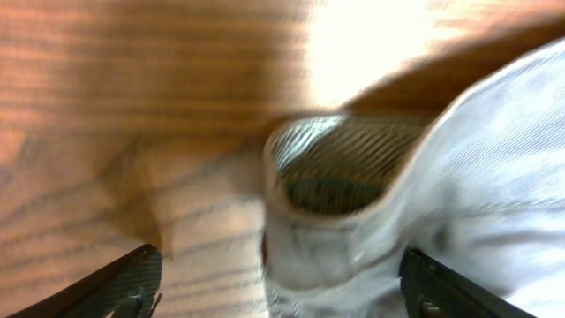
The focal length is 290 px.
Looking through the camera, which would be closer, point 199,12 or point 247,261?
point 199,12

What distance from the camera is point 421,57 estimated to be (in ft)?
0.281

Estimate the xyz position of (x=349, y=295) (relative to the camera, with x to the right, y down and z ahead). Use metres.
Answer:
(0.024, 0.050, 0.106)

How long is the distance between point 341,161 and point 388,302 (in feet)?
0.208

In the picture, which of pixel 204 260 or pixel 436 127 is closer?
pixel 436 127

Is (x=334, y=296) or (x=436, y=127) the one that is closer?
(x=436, y=127)

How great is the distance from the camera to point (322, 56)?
0.084m

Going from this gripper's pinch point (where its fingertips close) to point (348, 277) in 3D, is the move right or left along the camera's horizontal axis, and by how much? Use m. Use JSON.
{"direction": "right", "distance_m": 0.023}

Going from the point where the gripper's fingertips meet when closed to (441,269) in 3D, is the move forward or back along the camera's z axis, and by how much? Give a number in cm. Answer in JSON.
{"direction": "back", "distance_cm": 1.8}

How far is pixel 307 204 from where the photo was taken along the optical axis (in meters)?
0.092

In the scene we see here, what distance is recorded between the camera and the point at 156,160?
3.64 inches

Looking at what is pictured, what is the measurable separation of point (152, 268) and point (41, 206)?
0.045m

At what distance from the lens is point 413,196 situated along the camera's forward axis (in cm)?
8.9

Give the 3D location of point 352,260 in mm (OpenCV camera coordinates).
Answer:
(23, 33, 95)

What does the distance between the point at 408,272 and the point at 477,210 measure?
0.101ft

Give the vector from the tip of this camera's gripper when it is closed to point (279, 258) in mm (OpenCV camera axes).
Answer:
(-1, 1, 4)

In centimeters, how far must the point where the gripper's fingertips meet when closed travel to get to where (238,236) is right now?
1.9

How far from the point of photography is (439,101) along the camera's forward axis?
90mm

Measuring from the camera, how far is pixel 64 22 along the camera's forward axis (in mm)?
78

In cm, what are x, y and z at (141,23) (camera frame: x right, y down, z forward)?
(-4.0, -3.8, 7.9)

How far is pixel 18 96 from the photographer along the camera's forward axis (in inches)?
3.30

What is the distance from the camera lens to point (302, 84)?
0.284ft

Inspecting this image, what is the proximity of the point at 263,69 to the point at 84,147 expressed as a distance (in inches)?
2.43

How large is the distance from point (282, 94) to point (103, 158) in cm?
6.1
